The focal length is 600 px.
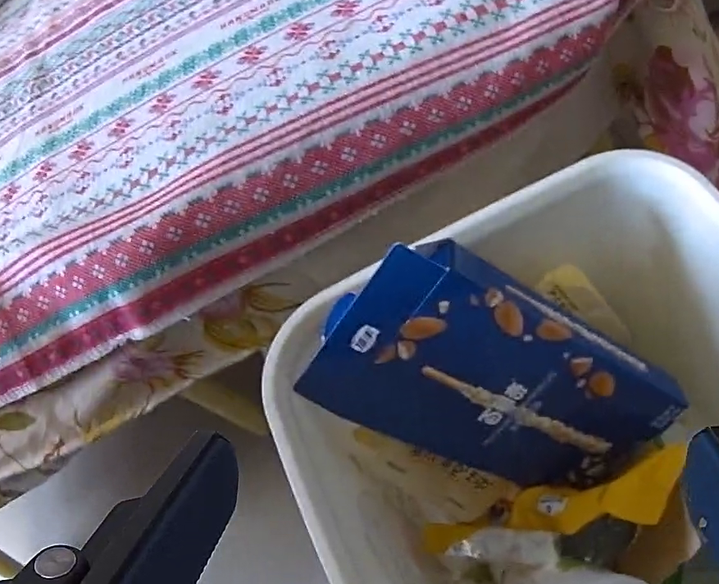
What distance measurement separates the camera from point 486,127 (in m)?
0.290

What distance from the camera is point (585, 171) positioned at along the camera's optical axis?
27.0cm

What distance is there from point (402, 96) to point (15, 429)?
0.910 ft

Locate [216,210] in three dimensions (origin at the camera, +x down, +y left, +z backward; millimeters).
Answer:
(-36, 66, -274)

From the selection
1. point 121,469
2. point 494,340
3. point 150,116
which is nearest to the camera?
point 494,340

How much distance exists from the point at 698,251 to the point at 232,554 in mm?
467

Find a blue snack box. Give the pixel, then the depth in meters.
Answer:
[494, 372], 0.266 meters

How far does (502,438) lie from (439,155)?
5.60 inches

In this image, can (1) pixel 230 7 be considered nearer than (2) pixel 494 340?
No

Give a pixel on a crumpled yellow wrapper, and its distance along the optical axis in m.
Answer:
(633, 492), 0.267 m

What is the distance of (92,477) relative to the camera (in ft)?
1.944

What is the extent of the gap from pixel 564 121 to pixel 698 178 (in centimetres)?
12.4

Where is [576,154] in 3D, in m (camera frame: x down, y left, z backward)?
(-0.092, -0.145, -0.386)

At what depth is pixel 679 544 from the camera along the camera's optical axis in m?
0.264

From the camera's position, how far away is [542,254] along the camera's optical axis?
0.963 feet

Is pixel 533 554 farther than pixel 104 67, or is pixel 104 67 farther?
pixel 104 67

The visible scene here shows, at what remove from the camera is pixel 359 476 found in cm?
29.1

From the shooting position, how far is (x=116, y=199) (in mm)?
289

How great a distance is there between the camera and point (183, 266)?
0.281m
